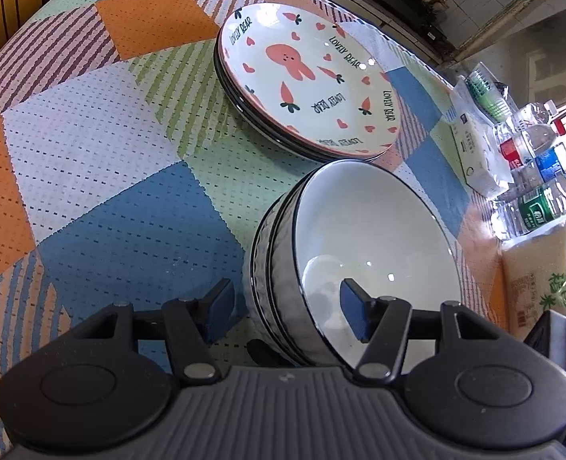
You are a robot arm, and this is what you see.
Which is at less depth: the spot at (500, 280) or the spot at (232, 125)?
A: the spot at (500, 280)
B: the spot at (232, 125)
=> B
Can you tell how far the spot at (283, 90) is from the camera?
A: 248 mm
B: 82 mm
C: 142 mm
=> A
how about the spot at (40, 320), is it farther than 290 mm from the camera
A: No
B: Yes
=> A
